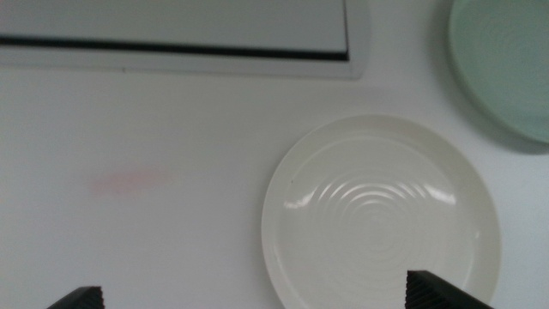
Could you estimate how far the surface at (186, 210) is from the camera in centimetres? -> 30.4 centimetres
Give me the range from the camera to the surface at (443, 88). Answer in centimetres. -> 35.2 centimetres
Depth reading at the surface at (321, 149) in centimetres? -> 32.6 centimetres
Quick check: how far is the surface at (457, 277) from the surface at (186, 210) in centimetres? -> 22.0 centimetres
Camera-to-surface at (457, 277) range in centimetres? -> 30.8 centimetres
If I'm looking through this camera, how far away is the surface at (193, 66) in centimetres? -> 33.2 centimetres
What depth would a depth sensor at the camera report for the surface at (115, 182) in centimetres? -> 30.5 centimetres
